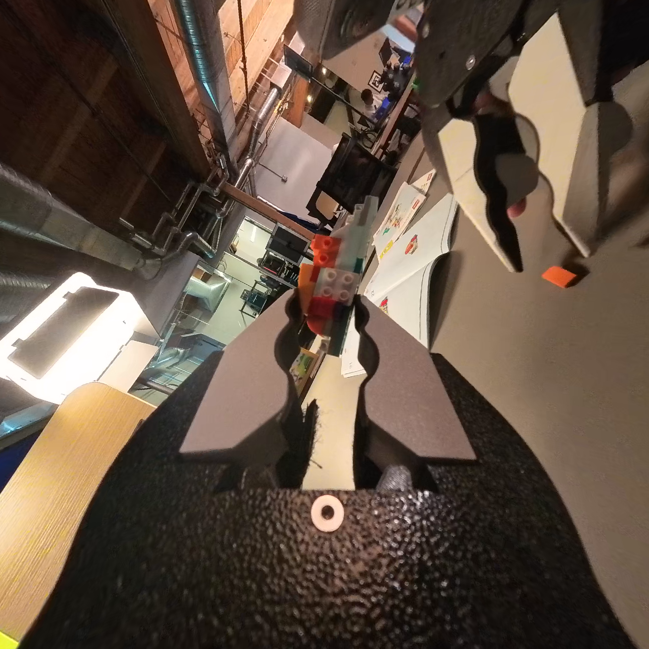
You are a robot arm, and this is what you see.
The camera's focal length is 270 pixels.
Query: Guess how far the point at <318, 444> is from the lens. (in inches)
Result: 14.2 in, roughly.
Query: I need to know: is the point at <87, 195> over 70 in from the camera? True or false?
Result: true
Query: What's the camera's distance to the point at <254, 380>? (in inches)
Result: 3.3 in, roughly.
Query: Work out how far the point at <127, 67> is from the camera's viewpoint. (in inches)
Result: I'd say 108.5 in.
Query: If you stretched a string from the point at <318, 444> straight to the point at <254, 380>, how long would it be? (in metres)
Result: I'd say 0.313 m.
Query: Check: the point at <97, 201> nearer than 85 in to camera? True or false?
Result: false
